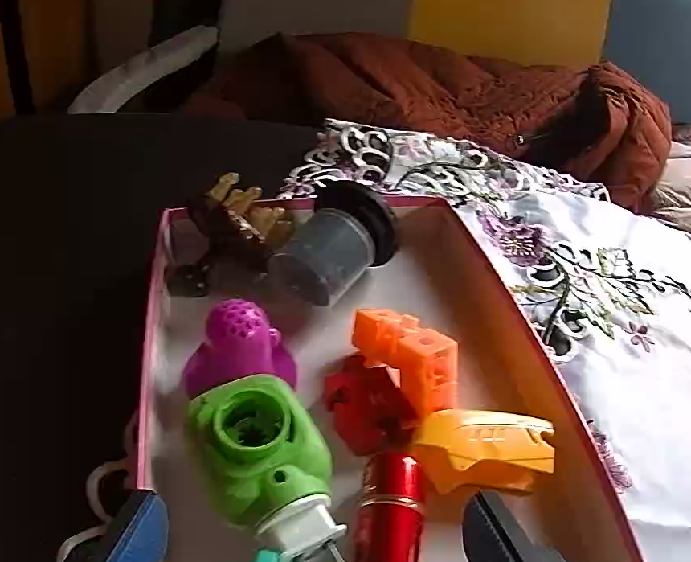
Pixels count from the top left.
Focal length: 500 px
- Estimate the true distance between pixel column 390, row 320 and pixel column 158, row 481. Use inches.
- 5.1 inches
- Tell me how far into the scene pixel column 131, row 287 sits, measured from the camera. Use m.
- 0.283 meters
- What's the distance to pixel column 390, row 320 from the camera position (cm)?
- 23.5 centimeters
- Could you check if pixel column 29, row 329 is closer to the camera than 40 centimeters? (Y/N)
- Y
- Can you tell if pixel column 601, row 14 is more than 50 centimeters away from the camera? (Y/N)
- Y
